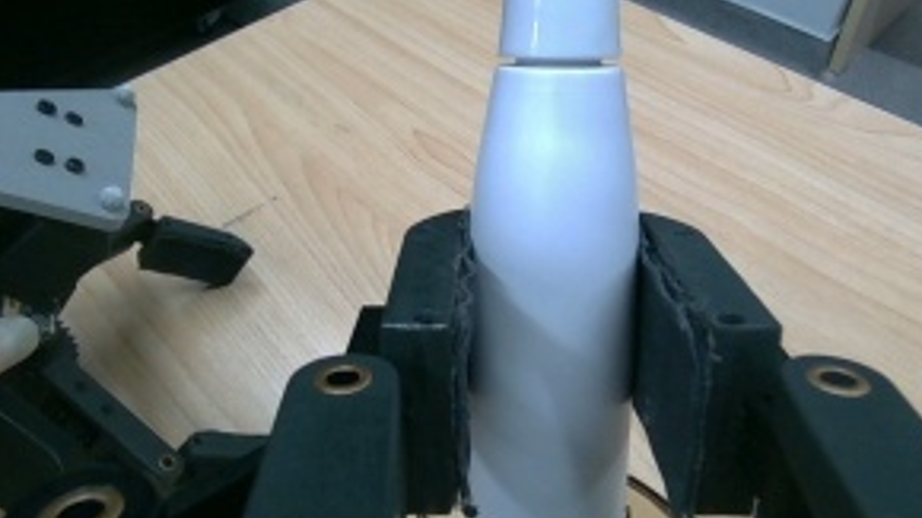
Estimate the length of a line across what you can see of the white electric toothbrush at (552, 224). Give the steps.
Physical span ≈ 2.2 cm
Endpoints: (471, 224), (637, 226)
Span in the image = √((637 - 471)² + (226 - 224)²) = 166 px
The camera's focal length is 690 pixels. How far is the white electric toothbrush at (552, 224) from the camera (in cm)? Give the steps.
Depth = focal length × physical span / span in the image = 690 × 2.2 / 166 = 9.1 cm
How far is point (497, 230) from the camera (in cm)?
9.0
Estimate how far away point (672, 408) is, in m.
0.08
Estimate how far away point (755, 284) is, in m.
0.29
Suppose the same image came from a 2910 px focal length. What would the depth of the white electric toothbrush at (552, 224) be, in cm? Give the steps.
Depth = focal length × physical span / span in the image = 2910 × 2.2 / 166 = 38.6 cm
